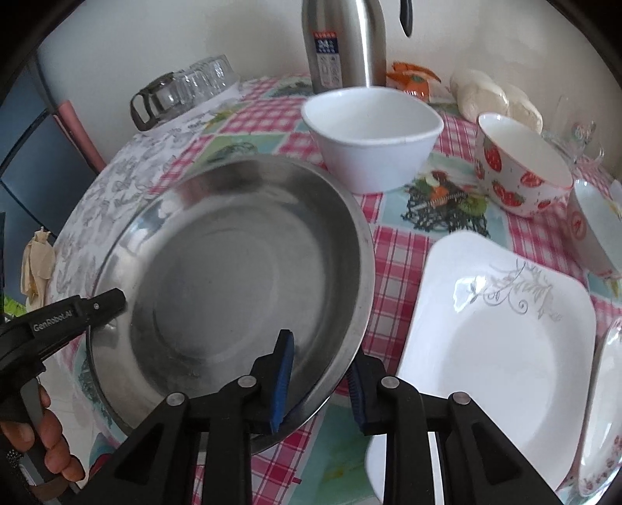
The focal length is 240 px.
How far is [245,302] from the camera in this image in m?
0.15

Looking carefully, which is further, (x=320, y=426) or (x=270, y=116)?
(x=270, y=116)

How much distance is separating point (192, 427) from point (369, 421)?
2.33 inches

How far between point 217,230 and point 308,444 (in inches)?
6.72

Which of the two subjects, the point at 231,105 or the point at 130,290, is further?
the point at 231,105

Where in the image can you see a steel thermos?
(342, 42)

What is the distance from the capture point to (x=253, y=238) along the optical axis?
17.3 cm

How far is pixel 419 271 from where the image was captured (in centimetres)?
15.4

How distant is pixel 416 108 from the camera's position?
0.16 m

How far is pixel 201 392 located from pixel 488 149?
11.16 inches

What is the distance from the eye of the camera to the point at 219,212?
0.19m

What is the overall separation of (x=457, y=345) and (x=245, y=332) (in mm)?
134

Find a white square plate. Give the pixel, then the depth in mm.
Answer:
[501, 349], 115 mm

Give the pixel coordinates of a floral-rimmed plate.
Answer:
[599,419]

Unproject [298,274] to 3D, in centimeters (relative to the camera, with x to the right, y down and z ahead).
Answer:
(-1.1, 0.1, 15.4)

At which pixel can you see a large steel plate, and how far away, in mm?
(241,267), 166 mm

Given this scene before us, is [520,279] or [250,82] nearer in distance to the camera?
[520,279]

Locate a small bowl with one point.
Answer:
(594, 229)

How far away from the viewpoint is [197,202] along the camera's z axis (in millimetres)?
190

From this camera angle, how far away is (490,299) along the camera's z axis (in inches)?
5.03

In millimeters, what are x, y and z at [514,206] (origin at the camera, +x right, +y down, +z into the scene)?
(177, -60, 151)

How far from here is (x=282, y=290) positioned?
0.501 feet

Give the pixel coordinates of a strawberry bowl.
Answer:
[521, 166]
